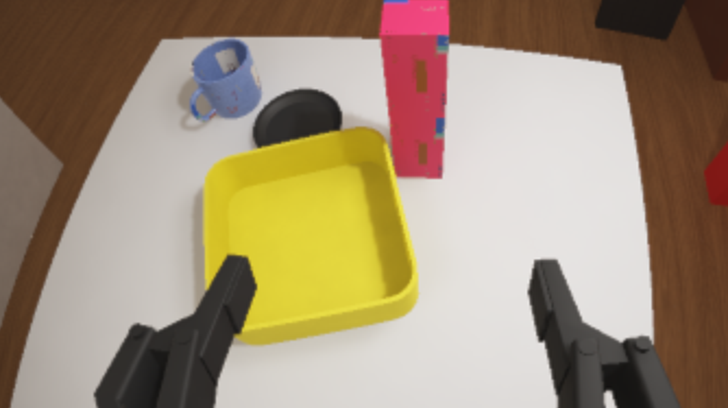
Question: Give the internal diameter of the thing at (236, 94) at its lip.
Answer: 88 millimeters

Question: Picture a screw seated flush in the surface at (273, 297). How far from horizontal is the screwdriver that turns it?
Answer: 90 deg

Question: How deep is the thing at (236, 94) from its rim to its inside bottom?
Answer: 85 millimeters

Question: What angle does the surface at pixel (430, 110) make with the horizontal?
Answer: 90 deg

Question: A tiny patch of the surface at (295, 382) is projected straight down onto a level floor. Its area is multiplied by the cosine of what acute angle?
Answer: 0 deg

